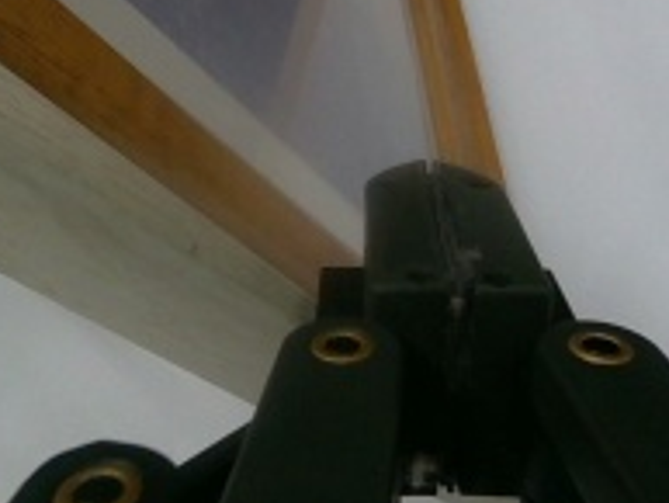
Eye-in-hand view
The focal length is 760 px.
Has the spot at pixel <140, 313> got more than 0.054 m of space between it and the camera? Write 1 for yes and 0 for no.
1
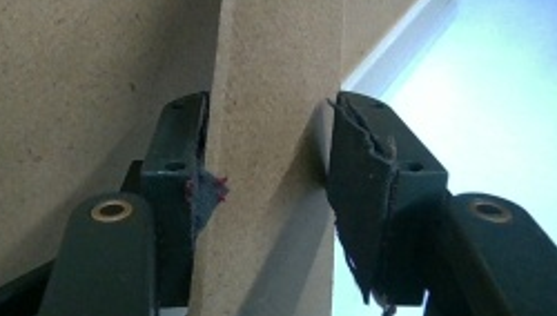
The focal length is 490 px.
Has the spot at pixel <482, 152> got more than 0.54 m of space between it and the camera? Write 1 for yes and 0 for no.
0
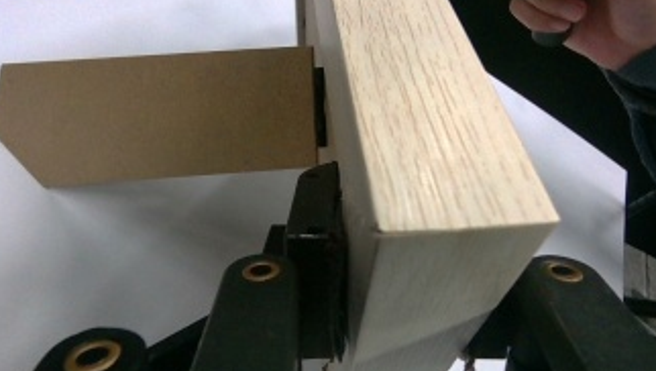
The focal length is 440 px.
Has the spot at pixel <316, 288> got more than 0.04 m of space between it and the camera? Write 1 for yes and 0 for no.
1
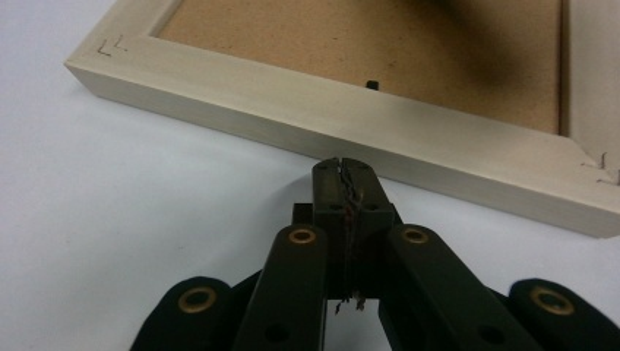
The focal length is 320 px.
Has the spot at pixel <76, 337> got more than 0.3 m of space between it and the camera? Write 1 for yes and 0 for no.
0
